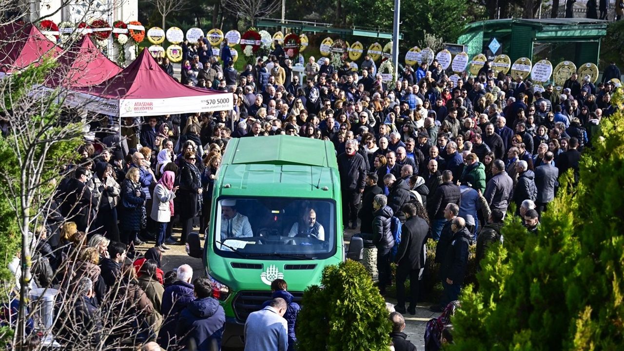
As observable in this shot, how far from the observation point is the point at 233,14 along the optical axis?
48688 millimetres

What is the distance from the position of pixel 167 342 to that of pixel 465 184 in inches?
279

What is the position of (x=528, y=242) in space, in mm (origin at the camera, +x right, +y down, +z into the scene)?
(1052, 324, 3734)

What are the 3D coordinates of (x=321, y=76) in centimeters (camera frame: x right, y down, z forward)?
(28, -290, 2255)

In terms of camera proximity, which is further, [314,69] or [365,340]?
[314,69]

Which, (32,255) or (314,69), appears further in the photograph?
(314,69)

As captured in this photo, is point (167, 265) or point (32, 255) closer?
point (32, 255)

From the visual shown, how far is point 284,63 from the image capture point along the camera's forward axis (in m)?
27.7

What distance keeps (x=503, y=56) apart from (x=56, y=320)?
2353 centimetres

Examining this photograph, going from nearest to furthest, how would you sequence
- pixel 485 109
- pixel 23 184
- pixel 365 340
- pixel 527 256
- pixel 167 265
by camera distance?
pixel 527 256 → pixel 23 184 → pixel 365 340 → pixel 167 265 → pixel 485 109

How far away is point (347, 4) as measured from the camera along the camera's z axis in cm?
4172

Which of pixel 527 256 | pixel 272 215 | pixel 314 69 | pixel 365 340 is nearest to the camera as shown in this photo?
pixel 527 256

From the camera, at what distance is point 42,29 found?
18531mm

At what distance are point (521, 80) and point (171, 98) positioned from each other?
13.9 metres

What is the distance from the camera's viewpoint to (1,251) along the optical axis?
5.46 meters

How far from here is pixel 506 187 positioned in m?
13.2

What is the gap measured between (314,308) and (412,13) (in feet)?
105

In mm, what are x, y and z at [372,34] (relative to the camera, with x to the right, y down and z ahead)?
(2838, -6598, 35875)

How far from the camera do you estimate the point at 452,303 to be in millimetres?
7570

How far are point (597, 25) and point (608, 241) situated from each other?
33056 mm

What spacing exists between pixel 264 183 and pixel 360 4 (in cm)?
3104

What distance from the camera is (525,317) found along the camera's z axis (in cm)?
356

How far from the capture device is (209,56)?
28.2m
